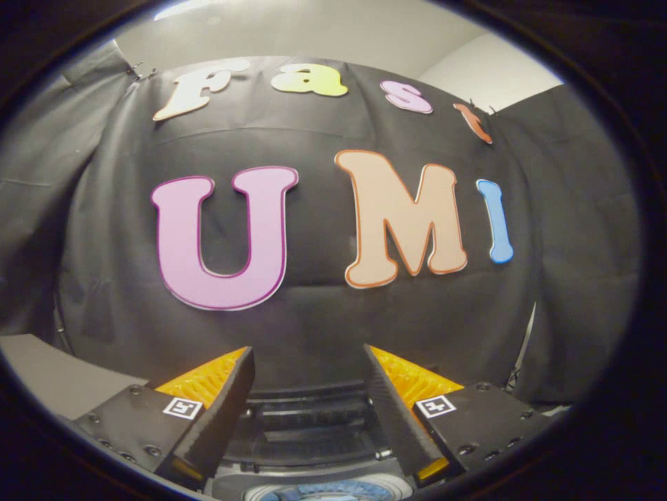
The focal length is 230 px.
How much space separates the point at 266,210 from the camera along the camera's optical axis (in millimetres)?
427

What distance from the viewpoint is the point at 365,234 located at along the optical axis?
0.467 m

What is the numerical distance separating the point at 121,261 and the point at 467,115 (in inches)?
49.74

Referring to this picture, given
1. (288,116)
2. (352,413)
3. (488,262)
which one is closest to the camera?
(352,413)

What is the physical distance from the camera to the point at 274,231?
0.428m

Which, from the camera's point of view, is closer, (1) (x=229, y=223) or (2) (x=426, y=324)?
(1) (x=229, y=223)

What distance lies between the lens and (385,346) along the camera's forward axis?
46.3 centimetres

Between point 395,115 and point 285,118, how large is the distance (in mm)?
317

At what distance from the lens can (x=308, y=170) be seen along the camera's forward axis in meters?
0.452

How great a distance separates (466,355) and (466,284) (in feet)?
0.807

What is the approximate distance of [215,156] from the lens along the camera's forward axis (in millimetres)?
411

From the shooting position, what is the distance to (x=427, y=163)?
0.531 meters

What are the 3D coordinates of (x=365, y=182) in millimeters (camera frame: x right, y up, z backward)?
(71, 170, -477)

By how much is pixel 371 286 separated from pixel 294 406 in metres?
0.311

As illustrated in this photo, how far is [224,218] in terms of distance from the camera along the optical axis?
413mm

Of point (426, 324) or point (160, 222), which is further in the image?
point (426, 324)

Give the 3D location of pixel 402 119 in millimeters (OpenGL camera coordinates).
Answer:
(209, 436, -536)

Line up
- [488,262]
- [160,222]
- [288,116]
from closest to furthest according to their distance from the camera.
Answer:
[160,222] < [288,116] < [488,262]

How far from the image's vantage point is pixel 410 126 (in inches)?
21.20

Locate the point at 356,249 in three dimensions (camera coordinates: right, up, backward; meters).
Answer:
(0.047, 0.003, -0.461)

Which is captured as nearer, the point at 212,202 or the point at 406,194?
the point at 212,202

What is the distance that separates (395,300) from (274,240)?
295 mm

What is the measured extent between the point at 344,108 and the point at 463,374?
0.931m
